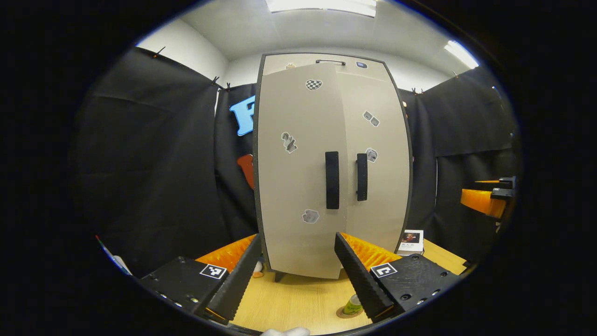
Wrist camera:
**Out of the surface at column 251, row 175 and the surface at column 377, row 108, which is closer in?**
The surface at column 377, row 108.

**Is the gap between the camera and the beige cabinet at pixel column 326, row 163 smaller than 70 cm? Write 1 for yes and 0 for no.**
1

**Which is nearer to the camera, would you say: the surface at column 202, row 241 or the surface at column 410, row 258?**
The surface at column 410, row 258.

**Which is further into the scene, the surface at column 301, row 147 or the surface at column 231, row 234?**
The surface at column 231, row 234.

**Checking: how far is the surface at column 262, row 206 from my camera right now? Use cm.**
43.3 cm.

